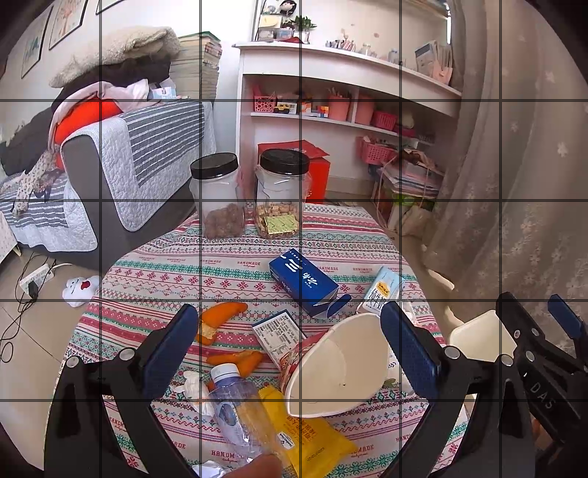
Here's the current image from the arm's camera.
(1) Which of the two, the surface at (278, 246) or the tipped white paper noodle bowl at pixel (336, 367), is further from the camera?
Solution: the surface at (278, 246)
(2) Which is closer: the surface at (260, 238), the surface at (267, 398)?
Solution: the surface at (267, 398)
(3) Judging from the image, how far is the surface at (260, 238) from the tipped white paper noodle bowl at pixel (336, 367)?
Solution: ~0.293 m
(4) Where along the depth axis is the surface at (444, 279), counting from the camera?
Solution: ~0.778 m
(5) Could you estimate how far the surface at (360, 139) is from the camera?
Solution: ~1.106 m
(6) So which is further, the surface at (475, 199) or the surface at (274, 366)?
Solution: the surface at (475, 199)
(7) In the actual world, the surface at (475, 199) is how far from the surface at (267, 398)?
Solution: ~0.818 m
